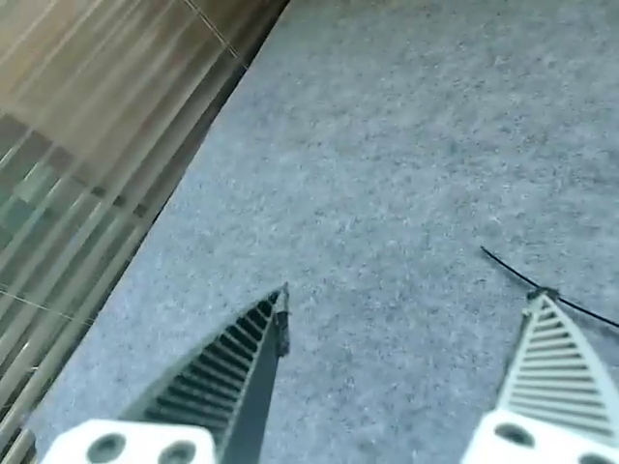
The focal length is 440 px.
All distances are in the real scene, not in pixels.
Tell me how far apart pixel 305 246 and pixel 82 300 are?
0.271m

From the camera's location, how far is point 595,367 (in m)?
0.088

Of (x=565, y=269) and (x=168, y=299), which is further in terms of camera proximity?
(x=168, y=299)

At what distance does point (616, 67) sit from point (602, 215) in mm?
88

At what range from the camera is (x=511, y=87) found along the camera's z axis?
261mm

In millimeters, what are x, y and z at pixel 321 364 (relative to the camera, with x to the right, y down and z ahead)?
(7, 75, 247)

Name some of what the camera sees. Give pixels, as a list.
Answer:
- black zip tie (540, 288)

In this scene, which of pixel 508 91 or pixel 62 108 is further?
pixel 62 108

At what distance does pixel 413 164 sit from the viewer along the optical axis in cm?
27.7

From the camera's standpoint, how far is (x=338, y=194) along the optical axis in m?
0.304

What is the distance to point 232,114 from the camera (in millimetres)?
451

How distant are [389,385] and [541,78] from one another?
0.192m

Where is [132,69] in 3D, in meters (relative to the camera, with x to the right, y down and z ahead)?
(-0.179, -0.164, 0.441)

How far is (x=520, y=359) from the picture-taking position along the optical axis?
9.3 cm

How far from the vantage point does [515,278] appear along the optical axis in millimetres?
208

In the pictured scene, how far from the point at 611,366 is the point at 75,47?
463mm

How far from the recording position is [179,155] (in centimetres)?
48.9

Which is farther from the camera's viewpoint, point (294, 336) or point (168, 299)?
point (168, 299)
